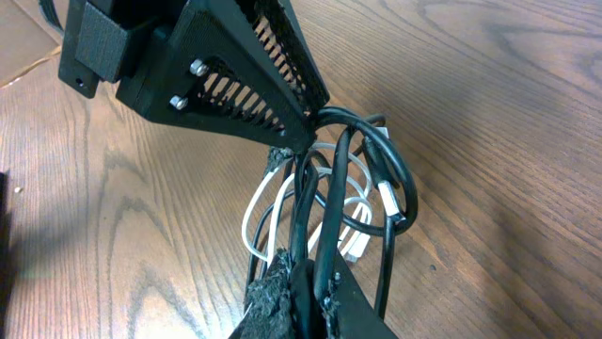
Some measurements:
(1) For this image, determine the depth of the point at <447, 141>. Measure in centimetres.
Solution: approx. 28.4 cm
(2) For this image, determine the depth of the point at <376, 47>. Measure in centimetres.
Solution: approx. 38.8 cm
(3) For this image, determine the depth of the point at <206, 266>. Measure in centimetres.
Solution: approx. 28.5 cm
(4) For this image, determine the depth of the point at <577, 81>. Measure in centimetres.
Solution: approx. 27.9 cm
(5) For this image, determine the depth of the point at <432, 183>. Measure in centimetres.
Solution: approx. 26.6 cm
